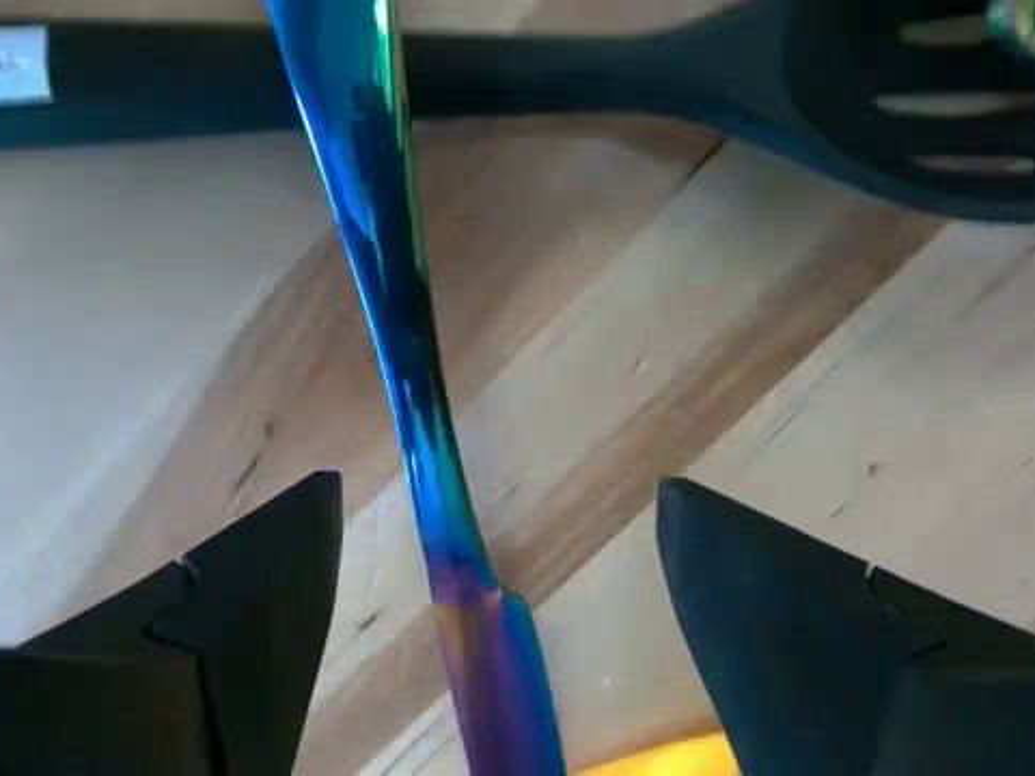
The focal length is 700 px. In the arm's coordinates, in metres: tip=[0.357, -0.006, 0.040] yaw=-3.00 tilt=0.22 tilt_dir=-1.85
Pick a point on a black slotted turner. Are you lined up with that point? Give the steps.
Black slotted turner: pixel (537, 76)
Spot straight below the gripper: (473, 471)
Error right in the image: about 0.008 m
Error up in the image: about 0.069 m
Image right, in the arm's axes = (cos(yaw), sin(yaw)) = (cos(-3.00), sin(-3.00)) = (-0.990, -0.141)
Image up, in the arm's axes = (-sin(yaw), cos(yaw)) = (0.141, -0.990)
Move = error right * image right + error up * image up = 0.008 * (-0.990, -0.141) + 0.069 * (0.141, -0.990) = (0.002, -0.069) m
Target = tip + move = (0.357, -0.006) + (0.002, -0.069) = (0.359, -0.075) m
Distance to move = sqrt(0.002^2 + (-0.069)^2) = 0.069 m
Lined up (within 0.02 m)? 0.069 >= 0.02, so no
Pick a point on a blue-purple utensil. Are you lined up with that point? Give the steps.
Blue-purple utensil: pixel (412, 410)
Spot straight below the gripper: (473, 471)
Error right in the image: about -0.012 m
Error up in the image: about 0.014 m
Image right, in the arm's axes = (cos(yaw), sin(yaw)) = (cos(-3.00), sin(-3.00)) = (-0.990, -0.141)
Image up, in the arm's axes = (-sin(yaw), cos(yaw)) = (0.141, -0.990)
Move = error right * image right + error up * image up = -0.012 * (-0.990, -0.141) + 0.014 * (0.141, -0.990) = (0.014, -0.012) m
Target = tip + move = (0.357, -0.006) + (0.014, -0.012) = (0.371, -0.018) m
Distance to move = sqrt(0.014^2 + (-0.012)^2) = 0.018 m
Lined up (within 0.02 m)? 0.018 < 0.02, so yes
